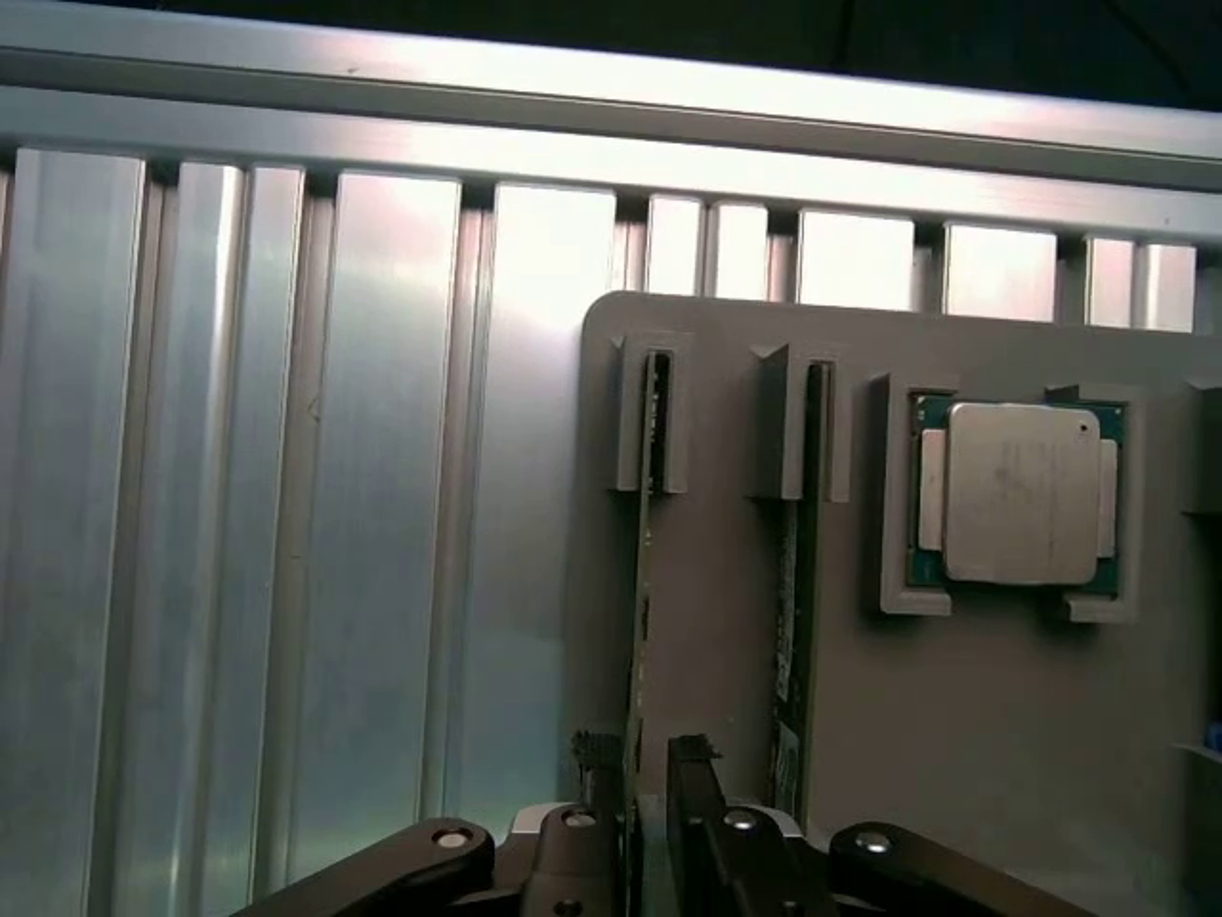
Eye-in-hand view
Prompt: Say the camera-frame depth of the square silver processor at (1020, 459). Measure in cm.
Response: around 17.6 cm

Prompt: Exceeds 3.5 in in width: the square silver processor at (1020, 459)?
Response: no

